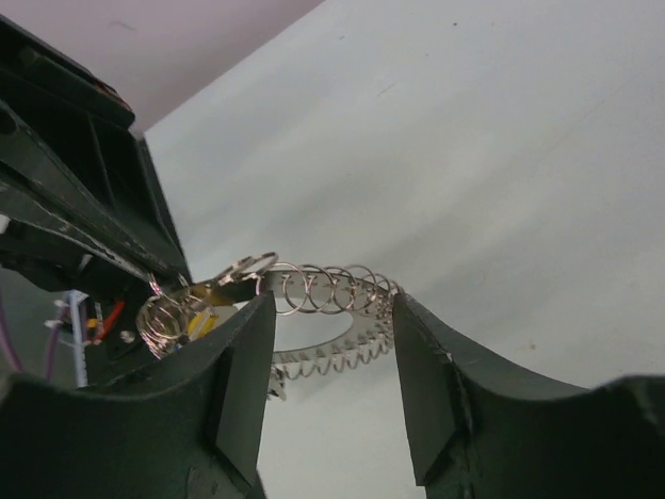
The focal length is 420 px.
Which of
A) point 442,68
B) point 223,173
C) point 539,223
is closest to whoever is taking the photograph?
point 539,223

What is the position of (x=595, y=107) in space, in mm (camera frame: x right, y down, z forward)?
(250, -135, 391)

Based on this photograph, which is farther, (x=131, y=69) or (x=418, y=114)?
(x=131, y=69)

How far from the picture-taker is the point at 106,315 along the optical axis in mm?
492

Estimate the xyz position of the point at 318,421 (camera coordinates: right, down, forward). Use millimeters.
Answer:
(-12, 147, 354)

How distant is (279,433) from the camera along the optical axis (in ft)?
1.188

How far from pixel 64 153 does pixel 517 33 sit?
1.574ft

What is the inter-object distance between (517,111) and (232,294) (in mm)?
368

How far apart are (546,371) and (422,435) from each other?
9.81 inches

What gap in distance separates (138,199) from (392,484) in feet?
0.887

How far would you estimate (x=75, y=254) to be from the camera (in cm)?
41.2

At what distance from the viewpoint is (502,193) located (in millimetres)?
386

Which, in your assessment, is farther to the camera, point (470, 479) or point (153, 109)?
point (153, 109)

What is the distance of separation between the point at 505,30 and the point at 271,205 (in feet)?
1.102

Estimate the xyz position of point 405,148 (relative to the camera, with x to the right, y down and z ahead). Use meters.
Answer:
(0.079, -0.109, 0.450)

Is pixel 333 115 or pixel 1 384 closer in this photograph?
pixel 1 384

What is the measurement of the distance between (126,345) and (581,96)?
539mm

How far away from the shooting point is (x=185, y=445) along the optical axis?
65 millimetres

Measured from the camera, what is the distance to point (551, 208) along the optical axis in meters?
0.363

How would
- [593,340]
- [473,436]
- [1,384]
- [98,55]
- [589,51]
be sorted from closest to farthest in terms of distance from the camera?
[1,384], [473,436], [593,340], [589,51], [98,55]

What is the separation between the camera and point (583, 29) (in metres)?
0.436

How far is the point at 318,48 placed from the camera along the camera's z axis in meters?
0.584

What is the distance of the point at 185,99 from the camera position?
695 millimetres
